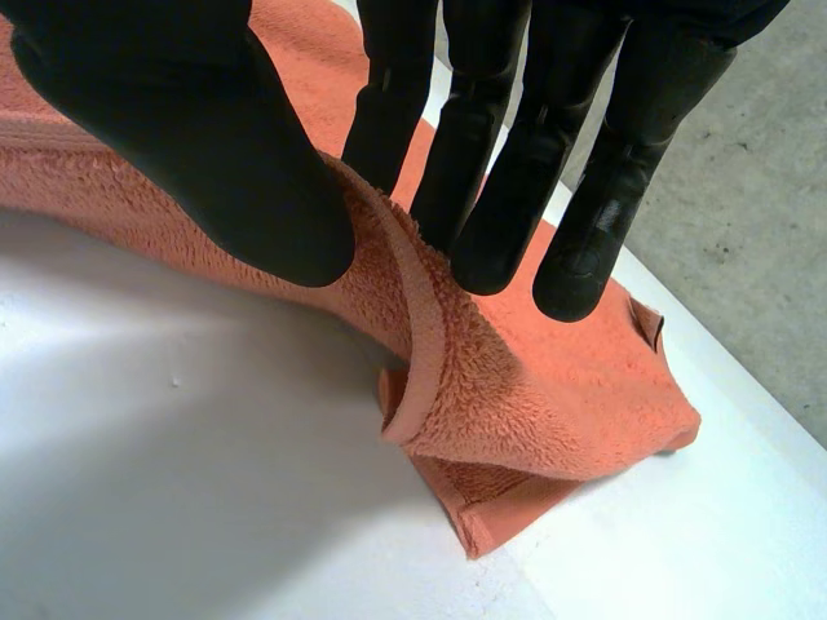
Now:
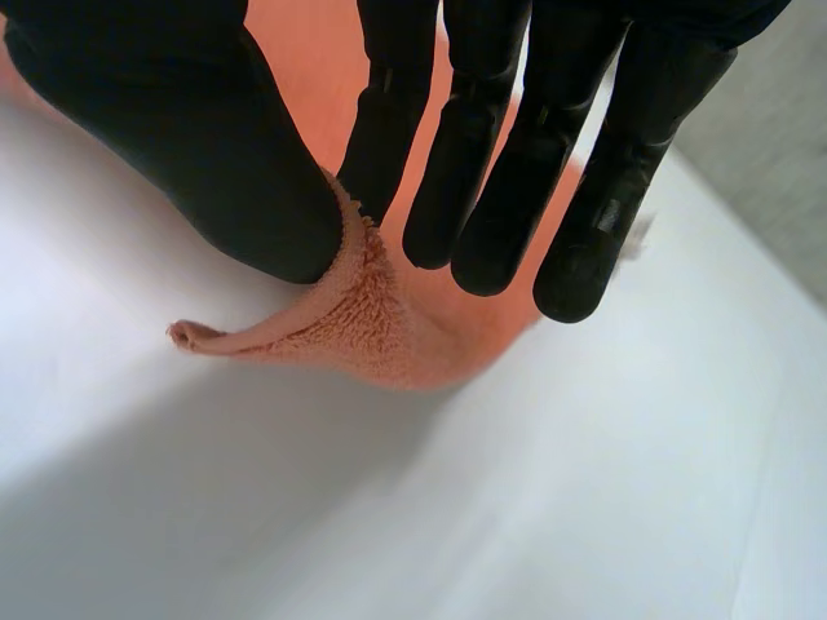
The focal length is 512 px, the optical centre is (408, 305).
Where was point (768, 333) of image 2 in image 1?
out of view
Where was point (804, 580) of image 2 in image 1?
out of view
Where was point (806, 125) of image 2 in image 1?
out of view
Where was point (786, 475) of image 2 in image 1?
out of view
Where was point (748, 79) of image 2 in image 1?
[826, 280]
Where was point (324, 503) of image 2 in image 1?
out of view
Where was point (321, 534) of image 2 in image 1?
out of view
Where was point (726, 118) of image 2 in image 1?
[804, 313]
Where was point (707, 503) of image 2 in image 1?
out of view
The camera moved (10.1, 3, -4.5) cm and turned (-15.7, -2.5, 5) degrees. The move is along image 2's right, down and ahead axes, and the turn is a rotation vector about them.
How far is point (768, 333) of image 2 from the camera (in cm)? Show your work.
Same point in image 1: out of view, so can't triangulate
Depth ≈ 50.7 cm
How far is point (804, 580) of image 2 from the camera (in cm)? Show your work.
Same point in image 1: out of view, so can't triangulate
Depth ≈ 33.0 cm
